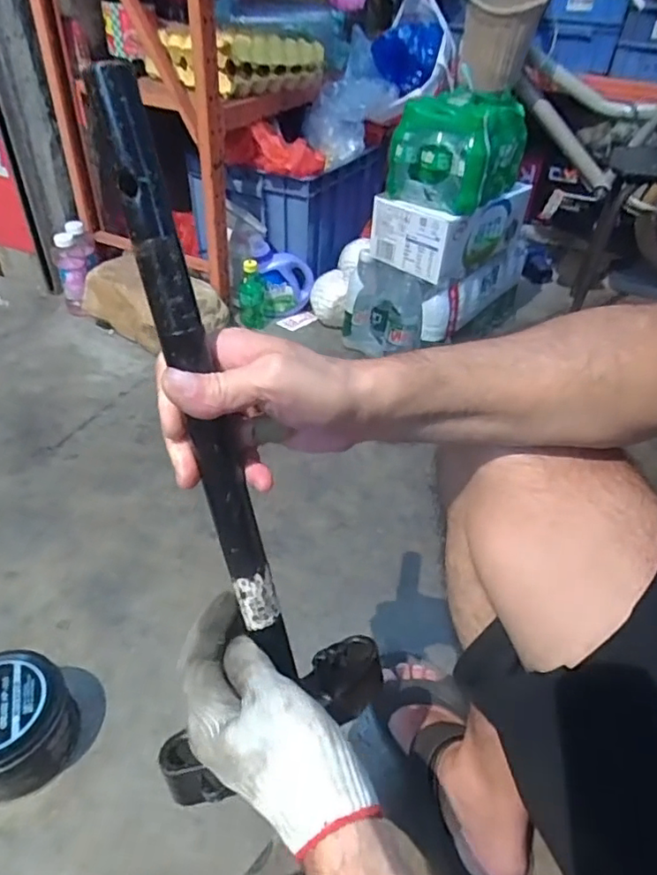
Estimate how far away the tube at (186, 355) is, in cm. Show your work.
Endpoints: (105, 60), (278, 669)
Real size ~ 34.4 cm
Size in pixels = sqrt((278 - 105)**2 + (669 - 60)**2) = 633 px
Focal length ~ 570 px
Depth = focal length * real size / size in pixels = 570 * 34.4 / 633 = 31.0 cm
